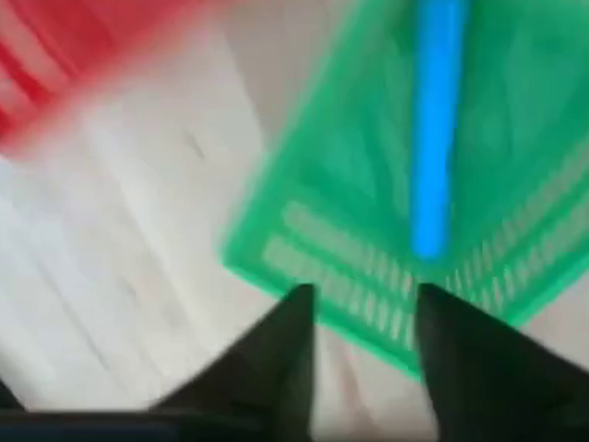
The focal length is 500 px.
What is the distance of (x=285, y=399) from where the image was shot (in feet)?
0.220

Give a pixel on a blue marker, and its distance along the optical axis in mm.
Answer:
(438,116), 190 mm

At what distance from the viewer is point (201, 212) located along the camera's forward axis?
0.920 ft

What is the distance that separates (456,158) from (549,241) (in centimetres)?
5.1

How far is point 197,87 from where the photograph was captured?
0.238m

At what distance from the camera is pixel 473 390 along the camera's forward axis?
0.244 ft

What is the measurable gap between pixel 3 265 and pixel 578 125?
357 mm

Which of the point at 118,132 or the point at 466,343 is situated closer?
the point at 466,343

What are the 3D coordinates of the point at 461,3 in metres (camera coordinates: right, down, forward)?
(0.058, -0.075, 0.170)

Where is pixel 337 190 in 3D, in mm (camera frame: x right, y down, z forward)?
(21, -14, 236)

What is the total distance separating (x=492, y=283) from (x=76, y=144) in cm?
22.5

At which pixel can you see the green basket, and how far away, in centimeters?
(572,164), 19.6 centimeters

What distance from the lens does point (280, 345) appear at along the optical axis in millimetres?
76

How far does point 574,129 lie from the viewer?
196 millimetres

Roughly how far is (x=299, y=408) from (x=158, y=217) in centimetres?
22.8

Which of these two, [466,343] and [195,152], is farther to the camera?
[195,152]

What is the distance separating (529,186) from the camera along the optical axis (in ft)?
0.706

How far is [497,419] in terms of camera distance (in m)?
0.067

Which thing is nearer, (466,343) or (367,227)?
(466,343)
